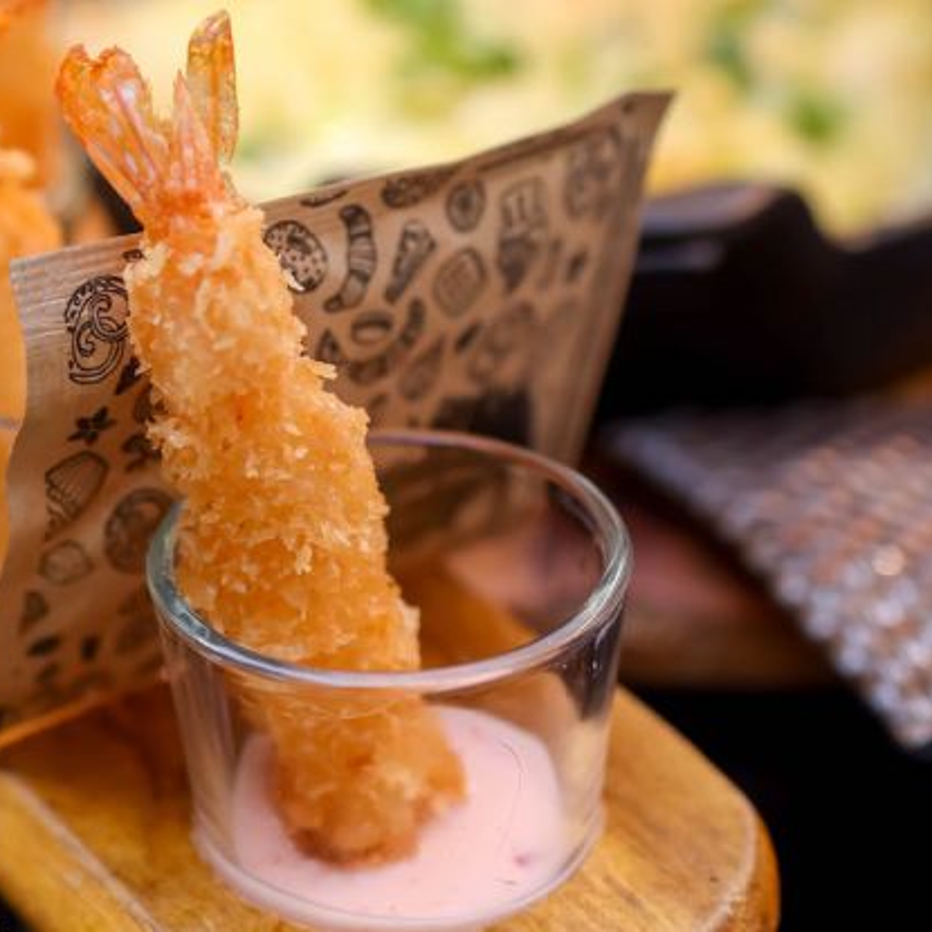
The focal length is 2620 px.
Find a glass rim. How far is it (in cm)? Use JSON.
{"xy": [432, 677], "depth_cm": 31.8}
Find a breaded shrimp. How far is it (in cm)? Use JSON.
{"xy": [266, 459], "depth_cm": 32.1}
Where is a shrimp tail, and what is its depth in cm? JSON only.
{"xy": [153, 140], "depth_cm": 30.8}
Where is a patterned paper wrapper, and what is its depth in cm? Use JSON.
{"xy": [373, 311], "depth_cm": 35.3}
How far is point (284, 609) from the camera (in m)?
0.33
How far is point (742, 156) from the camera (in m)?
0.56
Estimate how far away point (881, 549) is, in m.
0.44
